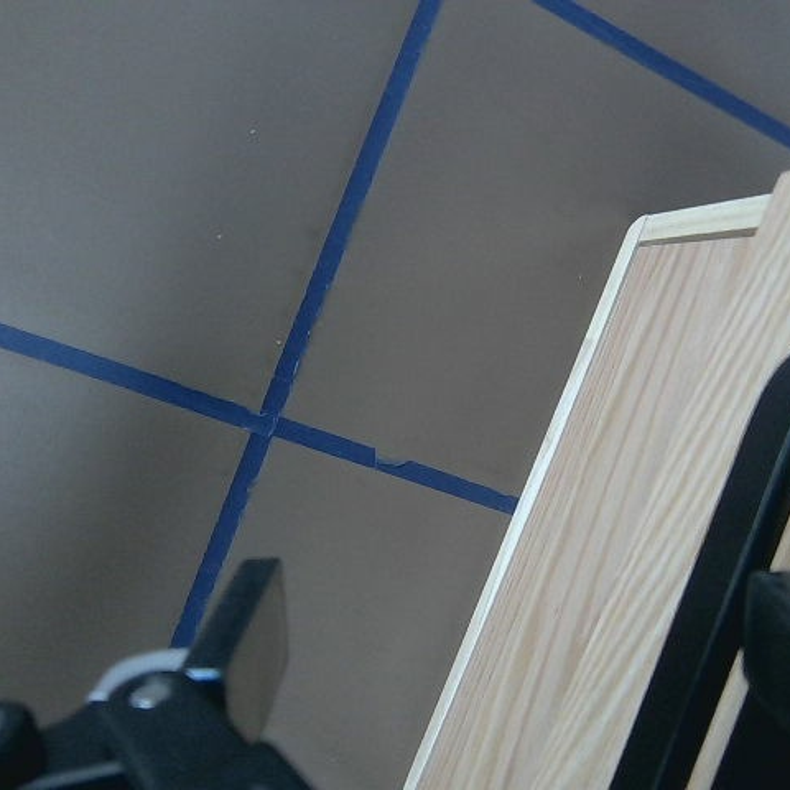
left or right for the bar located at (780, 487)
My answer: right.

